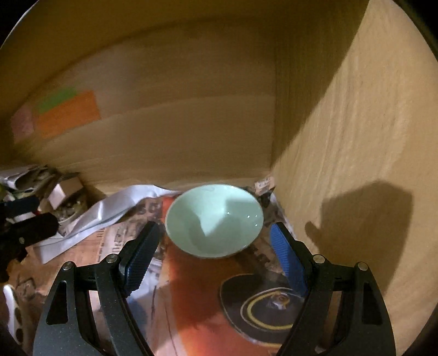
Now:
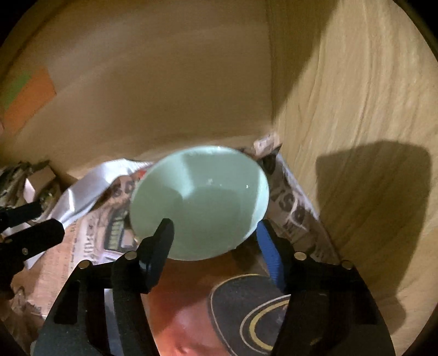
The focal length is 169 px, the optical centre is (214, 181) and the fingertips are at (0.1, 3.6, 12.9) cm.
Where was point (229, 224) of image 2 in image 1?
[235, 240]
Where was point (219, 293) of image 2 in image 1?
[226, 286]
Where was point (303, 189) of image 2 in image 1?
[288, 220]
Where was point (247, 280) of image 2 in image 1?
[247, 278]
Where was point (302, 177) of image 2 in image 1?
[287, 212]
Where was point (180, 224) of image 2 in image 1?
[199, 238]
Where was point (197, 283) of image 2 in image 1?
[209, 278]
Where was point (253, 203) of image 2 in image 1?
[250, 227]
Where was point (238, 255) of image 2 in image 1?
[240, 260]
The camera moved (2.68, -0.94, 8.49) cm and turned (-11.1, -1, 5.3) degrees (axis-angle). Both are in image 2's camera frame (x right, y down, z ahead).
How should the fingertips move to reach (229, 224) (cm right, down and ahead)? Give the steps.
In image 1: (235, 240)
Lens distortion: too large to triangulate
Depth ≈ 18.9 cm
Right of the camera ≈ 1.8 cm
Down from the camera ≈ 5.0 cm
Offset = (right, down, depth) − fingertips = (1.8, 5.0, 18.9) − (0.1, 3.6, 12.9) = (1.7, 1.4, 6.0) cm
Between the fingers? no
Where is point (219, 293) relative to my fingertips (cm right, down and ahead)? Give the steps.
In image 1: (226, 286)
Lens distortion: noticeable, but triangulation still works here
Without the rotation = (226, 286) rotated by (11.1, 1, -5.3) degrees = (235, 244)
Shift in y = 244 − 293 = -49 px
Pixels from centre = 244 − 181 = 63 px
Depth = (focal length × move down − pixels from centre × move ahead) / shift = (169 × (-0.94) − 63 × 8.49) / (-49) = (-158.86 − 534.87) / (-49) = -693.73 / (-49) = 14.2 cm
Right of the camera ≈ 0.5 cm
Down from the camera ≈ 11.2 cm
Offset = (right, down, depth) − fingertips = (0.5, 11.2, 14.2) − (0.1, 3.6, 12.9) = (0.4, 7.6, 1.3) cm
Between the fingers? no
